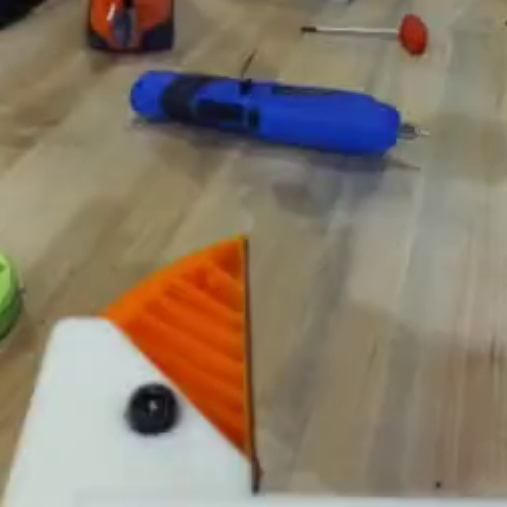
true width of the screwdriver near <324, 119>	4.2 centimeters
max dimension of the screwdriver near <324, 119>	23.4 centimeters
